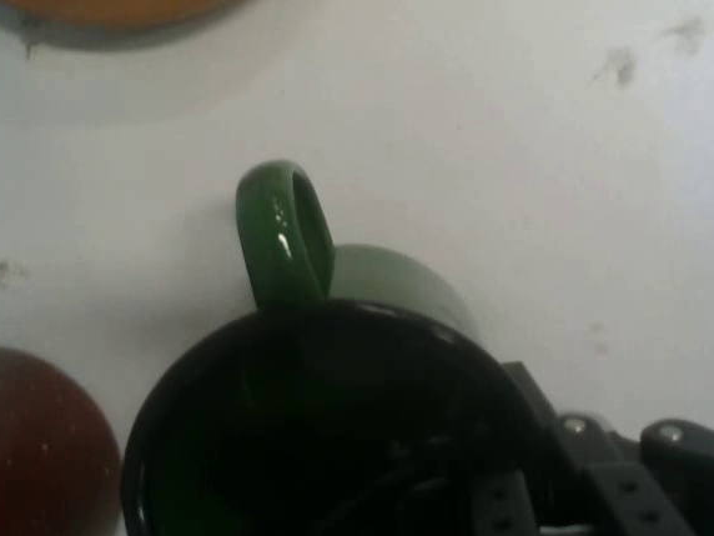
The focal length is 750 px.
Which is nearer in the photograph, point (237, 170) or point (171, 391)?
point (171, 391)

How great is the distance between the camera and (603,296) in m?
0.229

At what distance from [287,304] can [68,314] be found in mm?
118

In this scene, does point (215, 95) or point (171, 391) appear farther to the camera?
point (215, 95)

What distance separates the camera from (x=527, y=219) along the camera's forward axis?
0.750 ft

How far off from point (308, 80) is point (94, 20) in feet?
0.208

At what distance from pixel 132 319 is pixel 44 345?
1.16 inches

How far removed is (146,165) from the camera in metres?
0.234

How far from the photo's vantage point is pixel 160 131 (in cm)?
23.3

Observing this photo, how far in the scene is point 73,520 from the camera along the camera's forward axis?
209 millimetres

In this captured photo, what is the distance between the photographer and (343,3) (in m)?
0.227

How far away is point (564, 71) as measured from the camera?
22.4 centimetres

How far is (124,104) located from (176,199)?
32 mm

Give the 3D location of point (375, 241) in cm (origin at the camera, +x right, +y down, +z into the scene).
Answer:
(0.6, -0.8, 23.2)

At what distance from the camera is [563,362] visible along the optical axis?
0.232 m

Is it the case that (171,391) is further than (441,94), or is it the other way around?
(441,94)

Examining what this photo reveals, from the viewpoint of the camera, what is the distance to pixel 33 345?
0.242 m

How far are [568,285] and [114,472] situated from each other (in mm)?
150

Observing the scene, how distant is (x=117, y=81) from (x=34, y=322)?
8.0 centimetres

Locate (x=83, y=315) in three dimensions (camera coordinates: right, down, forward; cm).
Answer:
(-8.6, 1.5, 24.0)

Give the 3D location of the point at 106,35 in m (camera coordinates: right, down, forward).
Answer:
(-0.075, -0.070, 0.232)
